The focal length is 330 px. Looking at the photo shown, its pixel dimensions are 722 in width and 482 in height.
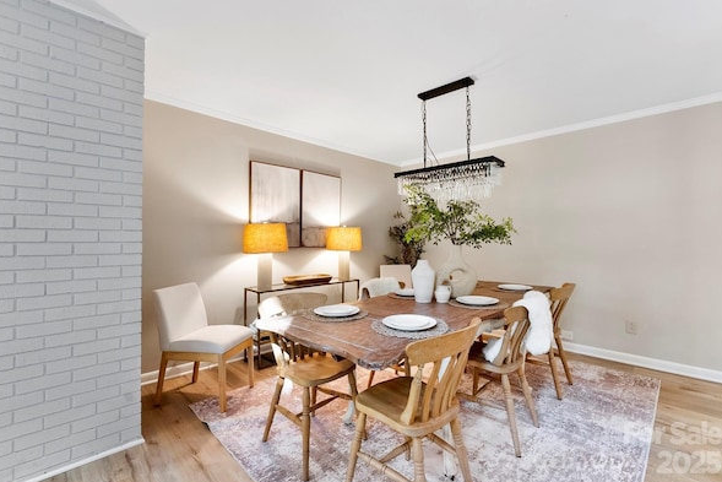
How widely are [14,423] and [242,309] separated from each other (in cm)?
181

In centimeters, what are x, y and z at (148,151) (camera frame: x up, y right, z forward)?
(75, -177, 271)

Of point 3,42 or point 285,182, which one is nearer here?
point 3,42

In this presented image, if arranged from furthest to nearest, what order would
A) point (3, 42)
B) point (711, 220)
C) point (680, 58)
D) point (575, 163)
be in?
point (575, 163) → point (711, 220) → point (680, 58) → point (3, 42)

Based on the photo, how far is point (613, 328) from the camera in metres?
3.31

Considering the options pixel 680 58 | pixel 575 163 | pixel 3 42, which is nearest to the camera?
pixel 3 42

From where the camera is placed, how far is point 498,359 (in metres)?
1.99

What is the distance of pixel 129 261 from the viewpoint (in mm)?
1891

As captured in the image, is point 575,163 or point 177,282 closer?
point 177,282

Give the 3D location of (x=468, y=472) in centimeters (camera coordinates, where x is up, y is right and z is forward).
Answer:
(-101, 47, 147)

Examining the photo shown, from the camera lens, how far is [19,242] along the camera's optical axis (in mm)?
1567

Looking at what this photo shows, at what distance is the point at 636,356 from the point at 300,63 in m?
3.94

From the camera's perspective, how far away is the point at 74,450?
1741 mm

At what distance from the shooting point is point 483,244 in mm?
4167

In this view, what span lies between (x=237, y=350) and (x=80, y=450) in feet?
3.17

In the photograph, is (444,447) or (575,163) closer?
(444,447)

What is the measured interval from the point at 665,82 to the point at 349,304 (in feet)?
9.78

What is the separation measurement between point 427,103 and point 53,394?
3.21 metres

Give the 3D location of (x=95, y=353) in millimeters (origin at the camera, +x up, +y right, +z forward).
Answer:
(-609, -1445, 1787)

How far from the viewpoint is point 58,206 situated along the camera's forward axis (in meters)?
1.66

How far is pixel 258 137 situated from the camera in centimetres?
341

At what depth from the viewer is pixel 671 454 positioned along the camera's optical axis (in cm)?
189

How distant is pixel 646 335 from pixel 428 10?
11.3 feet
